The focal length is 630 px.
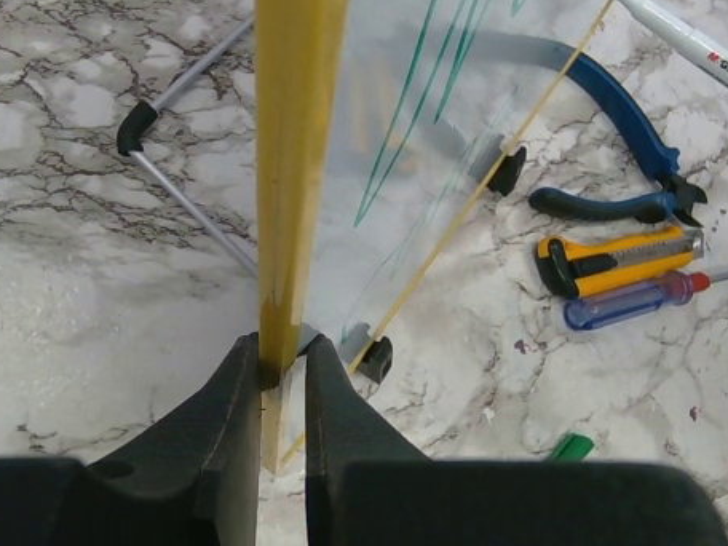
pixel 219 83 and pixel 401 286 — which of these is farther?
pixel 401 286

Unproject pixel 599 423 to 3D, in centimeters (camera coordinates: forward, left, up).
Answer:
(39.4, -14.4, -9.3)

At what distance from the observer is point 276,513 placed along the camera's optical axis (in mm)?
290

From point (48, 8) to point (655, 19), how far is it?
0.256 m

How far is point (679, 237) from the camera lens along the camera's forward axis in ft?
1.433

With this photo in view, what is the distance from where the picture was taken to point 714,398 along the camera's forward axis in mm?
448

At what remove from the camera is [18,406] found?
0.798ft

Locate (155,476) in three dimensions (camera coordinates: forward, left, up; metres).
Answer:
(0.068, 0.023, -0.023)

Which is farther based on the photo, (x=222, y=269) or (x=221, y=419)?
(x=222, y=269)

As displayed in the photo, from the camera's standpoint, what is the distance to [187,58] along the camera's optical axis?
0.303 m

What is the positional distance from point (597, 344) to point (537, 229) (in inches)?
3.25

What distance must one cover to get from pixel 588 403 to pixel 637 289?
0.261ft

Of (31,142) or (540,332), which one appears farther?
(540,332)

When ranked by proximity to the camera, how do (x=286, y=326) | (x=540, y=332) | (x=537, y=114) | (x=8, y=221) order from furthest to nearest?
(x=537, y=114) > (x=540, y=332) > (x=8, y=221) > (x=286, y=326)

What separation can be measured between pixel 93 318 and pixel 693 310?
39.4cm

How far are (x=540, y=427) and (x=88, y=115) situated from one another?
0.295m

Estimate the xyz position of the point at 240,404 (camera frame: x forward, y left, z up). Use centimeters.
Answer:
(10.1, 2.0, -2.1)

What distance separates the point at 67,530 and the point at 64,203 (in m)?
0.255

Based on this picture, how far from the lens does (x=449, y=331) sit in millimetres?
353

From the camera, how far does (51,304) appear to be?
0.839 ft

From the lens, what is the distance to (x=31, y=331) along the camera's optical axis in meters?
0.250

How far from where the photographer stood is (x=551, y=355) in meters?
0.385

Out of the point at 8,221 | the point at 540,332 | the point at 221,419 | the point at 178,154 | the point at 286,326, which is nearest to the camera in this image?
the point at 221,419
